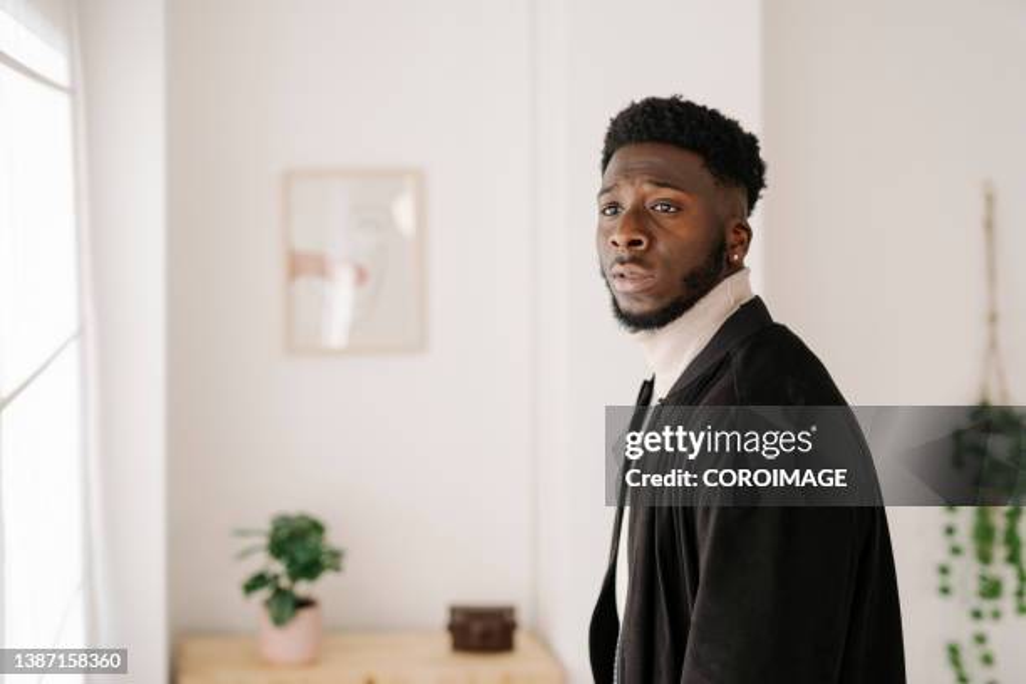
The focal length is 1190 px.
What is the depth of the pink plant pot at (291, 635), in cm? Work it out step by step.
Endpoints: (313, 601), (313, 662)
Real span ≈ 14.8 cm
Span in the image = 662 − 601 = 61 px
Depth = focal length × real span / span in the image = 1190 × 14.8 / 61 = 288.7 cm
